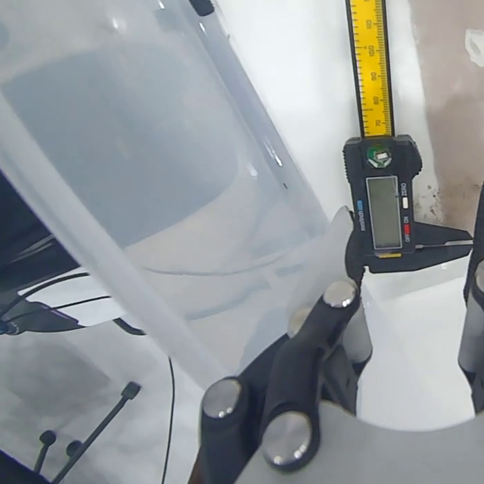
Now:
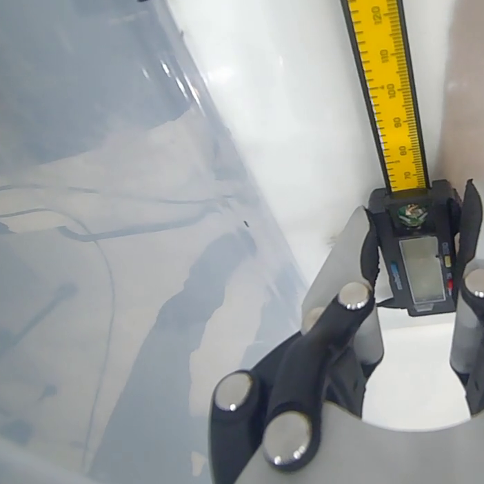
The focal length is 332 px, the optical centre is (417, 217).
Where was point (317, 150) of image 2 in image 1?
[330, 108]
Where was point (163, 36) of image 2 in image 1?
[216, 39]
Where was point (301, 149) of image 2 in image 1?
[319, 110]
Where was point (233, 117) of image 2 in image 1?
[267, 93]
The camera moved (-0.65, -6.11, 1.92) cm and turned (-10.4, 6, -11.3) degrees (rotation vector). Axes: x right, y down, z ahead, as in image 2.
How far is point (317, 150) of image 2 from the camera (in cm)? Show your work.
Same point in image 1: (330, 108)
Lens distortion: small
With the camera's turn undone = (330, 108) rotated by (10.4, -6, 11.3) degrees = (315, 10)
Disparity in y = 10 - 150 = -140 px
Pixels from centre = 10 - 217 = -207 px
Depth = (focal length * move down - pixels from centre * move ahead) / disparity = (332 * (-6.11) - (-207) * 1.92) / (-140) = (-2028.52 - (-397.44)) / (-140) = -1631.08 / (-140) = 11.7 cm
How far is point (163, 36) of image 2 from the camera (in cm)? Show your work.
Same point in image 1: (216, 39)
Lens distortion: too large to triangulate
Estimated depth ≈ 8.8 cm
